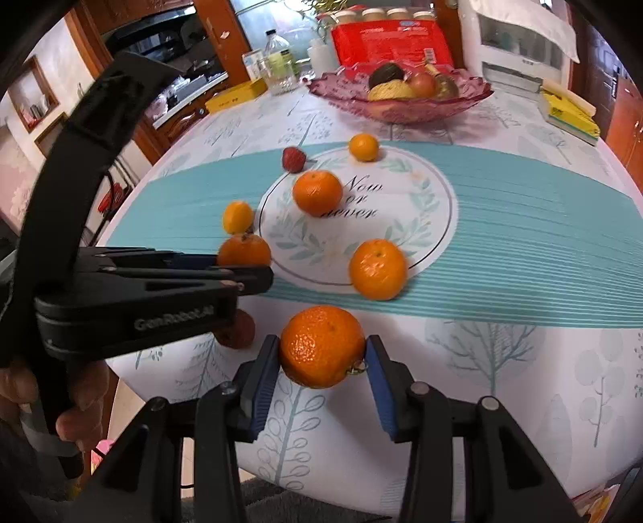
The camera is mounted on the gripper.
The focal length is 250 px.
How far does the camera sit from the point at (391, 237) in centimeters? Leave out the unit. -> 19.6
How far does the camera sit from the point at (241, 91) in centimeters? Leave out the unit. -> 53.4
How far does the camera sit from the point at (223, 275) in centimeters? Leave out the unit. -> 11.0
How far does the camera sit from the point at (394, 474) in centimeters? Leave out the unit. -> 10.9
